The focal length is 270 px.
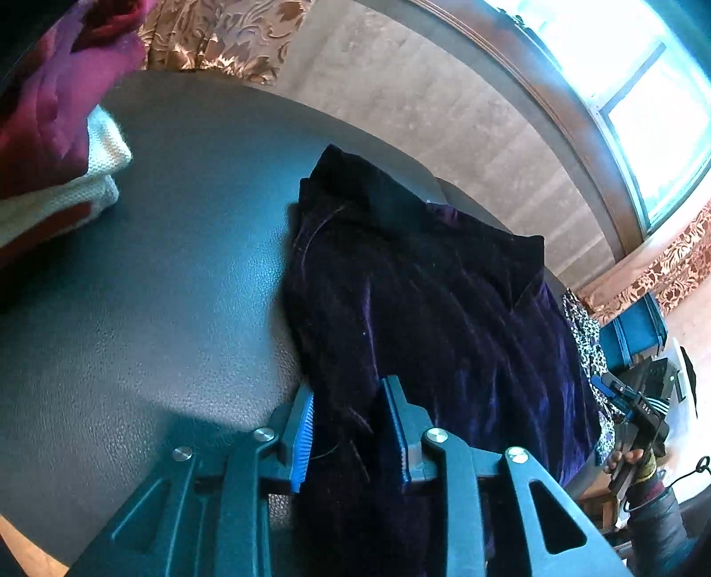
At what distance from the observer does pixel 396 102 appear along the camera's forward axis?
19.74 inches

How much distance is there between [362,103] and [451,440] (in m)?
0.659

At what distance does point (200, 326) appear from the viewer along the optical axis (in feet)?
0.374

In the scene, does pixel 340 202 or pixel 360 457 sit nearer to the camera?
pixel 360 457

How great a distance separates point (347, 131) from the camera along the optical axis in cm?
34.6

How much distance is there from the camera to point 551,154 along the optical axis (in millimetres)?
542

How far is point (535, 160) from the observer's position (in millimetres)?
579

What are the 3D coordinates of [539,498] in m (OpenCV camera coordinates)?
(0.052, 0.054, 0.047)

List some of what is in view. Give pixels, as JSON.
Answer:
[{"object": "dark leather table", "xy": [155, 310]}, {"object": "dark purple velvet garment", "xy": [436, 310]}]

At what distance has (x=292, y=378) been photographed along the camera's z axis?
12.6 centimetres

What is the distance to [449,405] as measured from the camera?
0.507 ft

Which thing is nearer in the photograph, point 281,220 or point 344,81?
point 281,220

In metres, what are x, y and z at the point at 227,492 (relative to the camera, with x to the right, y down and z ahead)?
(-0.029, 0.045, 0.049)

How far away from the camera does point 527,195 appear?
26.61 inches

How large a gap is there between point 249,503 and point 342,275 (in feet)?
0.442

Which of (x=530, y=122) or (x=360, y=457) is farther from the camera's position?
(x=530, y=122)

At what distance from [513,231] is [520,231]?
0.084 ft

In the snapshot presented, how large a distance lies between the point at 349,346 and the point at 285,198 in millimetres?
127
